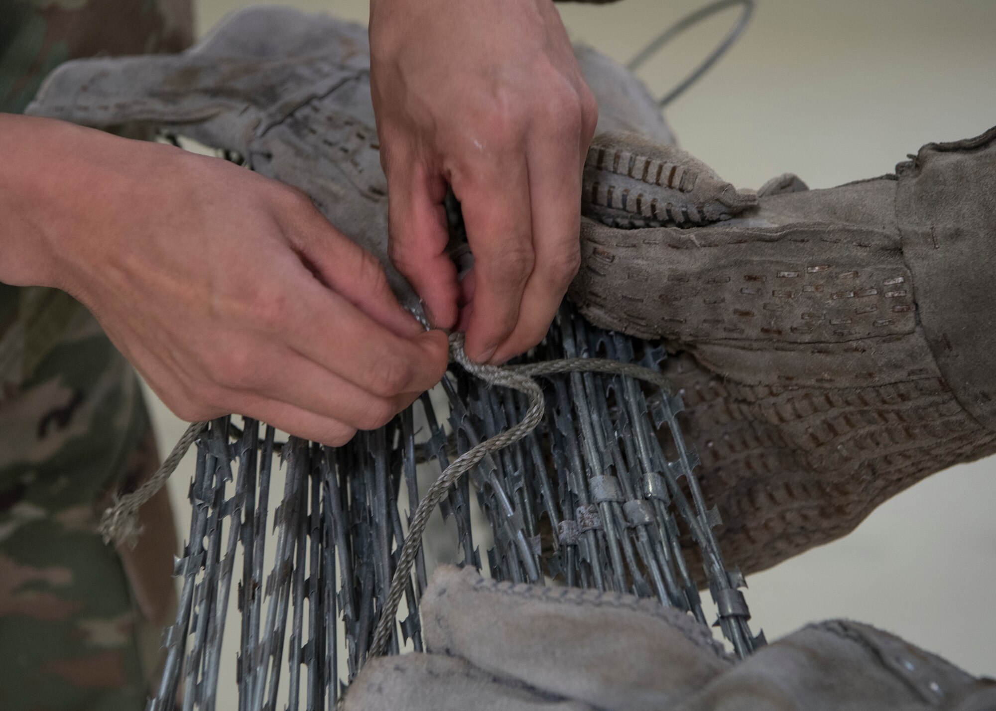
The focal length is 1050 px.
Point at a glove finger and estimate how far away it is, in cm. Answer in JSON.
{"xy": [653, 185], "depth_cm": 45.8}
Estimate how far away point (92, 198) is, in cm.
41.5
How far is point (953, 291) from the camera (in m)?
0.405
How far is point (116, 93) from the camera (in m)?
0.598
